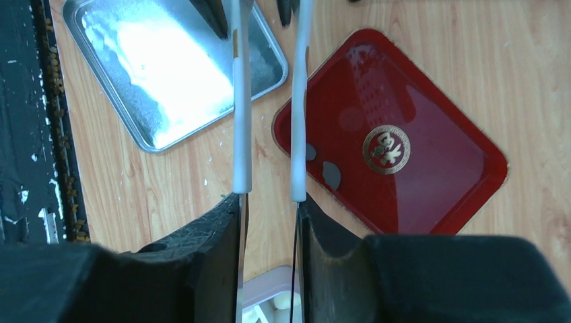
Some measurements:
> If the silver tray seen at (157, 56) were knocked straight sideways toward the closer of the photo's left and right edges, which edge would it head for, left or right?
Left.
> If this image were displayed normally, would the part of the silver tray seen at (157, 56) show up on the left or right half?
Left.
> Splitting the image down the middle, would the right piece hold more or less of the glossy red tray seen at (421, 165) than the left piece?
More.
